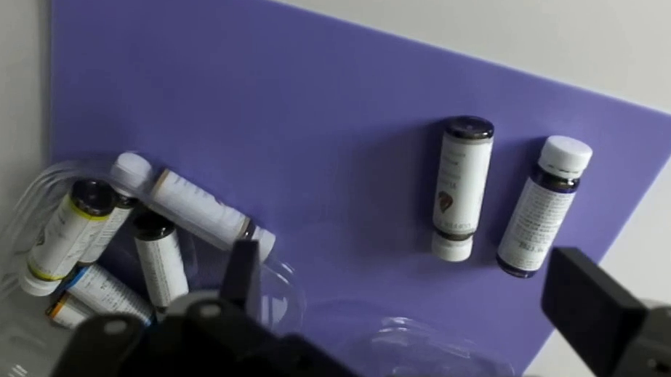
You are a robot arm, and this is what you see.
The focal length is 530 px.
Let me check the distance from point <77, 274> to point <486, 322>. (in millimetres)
approximately 258 millimetres
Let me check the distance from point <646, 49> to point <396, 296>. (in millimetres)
approximately 189 millimetres
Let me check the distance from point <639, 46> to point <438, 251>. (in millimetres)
approximately 139 millimetres
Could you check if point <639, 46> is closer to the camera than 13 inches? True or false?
true
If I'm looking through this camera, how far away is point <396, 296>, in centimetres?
approximately 34.1 centimetres
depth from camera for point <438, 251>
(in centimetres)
approximately 30.0 centimetres
